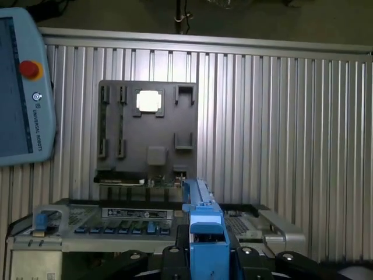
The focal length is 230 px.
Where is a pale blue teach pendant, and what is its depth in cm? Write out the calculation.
Location: (17, 88)
Edge pixels: (28, 12), (28, 163)
Apparent span = 163 - 12 = 151 px
Physical span: about 28.6 cm
Depth = focal length * physical span / apparent span = 230 * 28.6 / 151 = 43.6 cm
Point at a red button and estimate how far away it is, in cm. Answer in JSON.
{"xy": [31, 69], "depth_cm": 41.3}
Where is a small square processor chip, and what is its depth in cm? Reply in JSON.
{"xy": [149, 100], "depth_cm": 46.1}
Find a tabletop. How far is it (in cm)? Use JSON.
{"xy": [279, 116], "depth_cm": 50.0}
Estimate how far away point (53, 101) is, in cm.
44.1
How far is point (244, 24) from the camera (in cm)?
134.9
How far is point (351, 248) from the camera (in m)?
0.505
